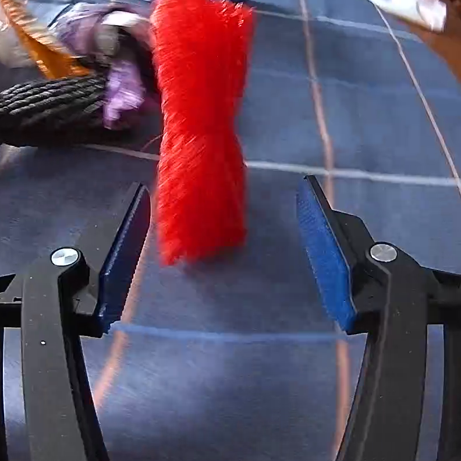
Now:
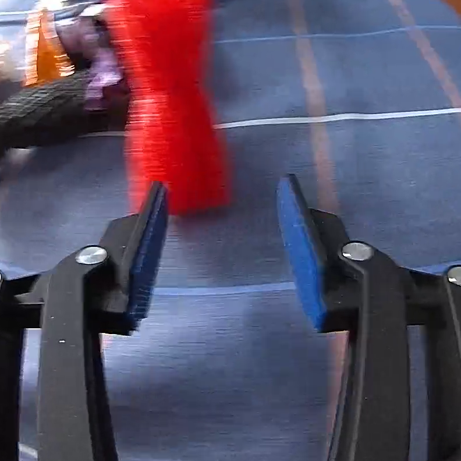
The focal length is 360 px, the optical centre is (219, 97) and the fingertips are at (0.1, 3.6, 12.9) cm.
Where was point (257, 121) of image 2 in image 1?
[270, 164]
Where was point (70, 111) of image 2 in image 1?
[75, 118]
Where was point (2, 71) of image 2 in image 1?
out of view
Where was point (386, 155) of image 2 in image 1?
[390, 221]
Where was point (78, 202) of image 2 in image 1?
[71, 221]
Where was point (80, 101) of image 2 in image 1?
[87, 109]
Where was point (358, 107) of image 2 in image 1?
[366, 165]
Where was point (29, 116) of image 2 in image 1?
[25, 113]
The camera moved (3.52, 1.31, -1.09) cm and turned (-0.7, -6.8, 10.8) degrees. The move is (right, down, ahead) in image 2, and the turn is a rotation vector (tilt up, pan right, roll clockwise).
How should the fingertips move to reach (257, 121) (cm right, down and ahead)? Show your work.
In image 1: (270, 164)
Lens distortion: small
Without the rotation = (270, 164) rotated by (0.7, 6.8, -10.8) degrees = (326, 146)
Disparity in x = 326 - 257 = 69 px
Pixels from centre = 326 - 219 = 107 px
Depth = (focal length * move right - pixels from centre * move ahead) / disparity = (360 * 3.52 - 107 * (-1.09)) / 69 = (1267.2 - (-116.63)) / 69 = 1383.83 / 69 = 20.1 cm
Right of the camera = (x - centre x) * depth / focal length = (257 - 219) * 20.1 / 360 = 2.1 cm
Down from the camera = (y - centre y) * depth / focal length = (121 - 97) * 20.1 / 360 = 1.3 cm
Offset = (right, down, depth) - fingertips = (2.1, 1.3, 20.1) - (0.1, 3.6, 12.9) = (2.0, -2.3, 7.2) cm
If I closed now, would that point be between the fingertips? no
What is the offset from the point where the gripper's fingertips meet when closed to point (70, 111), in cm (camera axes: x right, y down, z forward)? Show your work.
In image 1: (75, 118)
Lens distortion: significant, but it mostly cancels in the depth
Without the rotation = (75, 118) rotated by (0.7, 6.8, -10.8) degrees = (128, 135)
Disparity in x = 128 - 70 = 58 px
Pixels from centre = 128 - 219 = -91 px
Depth = (focal length * move right - pixels from centre * move ahead) / disparity = (360 * 3.52 - (-91) * (-1.09)) / 58 = (1267.2 - 99.19) / 58 = 1168.01 / 58 = 20.1 cm
Right of the camera: about -8.9 cm
Down from the camera: about 0.8 cm
Offset = (right, down, depth) - fingertips = (-8.9, 0.8, 20.1) - (0.1, 3.6, 12.9) = (-9.0, -2.8, 7.2) cm
If I closed now, would that point be between the fingertips? no
